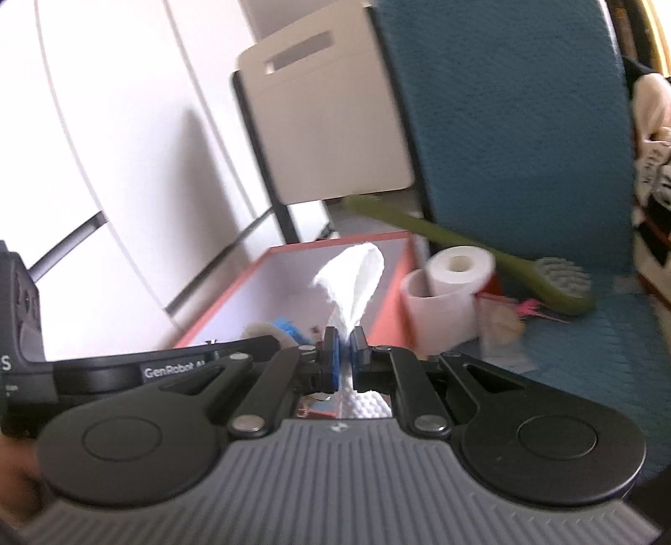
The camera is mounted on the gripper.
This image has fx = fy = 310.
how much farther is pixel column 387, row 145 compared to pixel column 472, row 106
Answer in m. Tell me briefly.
About 0.097 m.

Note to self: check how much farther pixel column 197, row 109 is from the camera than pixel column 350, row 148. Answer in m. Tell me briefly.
Pixel column 197, row 109 is 0.125 m farther back.

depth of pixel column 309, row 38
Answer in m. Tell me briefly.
Close to 0.420 m.

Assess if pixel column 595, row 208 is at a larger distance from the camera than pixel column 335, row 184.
No

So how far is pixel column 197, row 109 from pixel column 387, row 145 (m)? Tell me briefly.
The distance is about 0.483 m.

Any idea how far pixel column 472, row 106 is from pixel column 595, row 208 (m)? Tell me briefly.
roughly 0.245 m

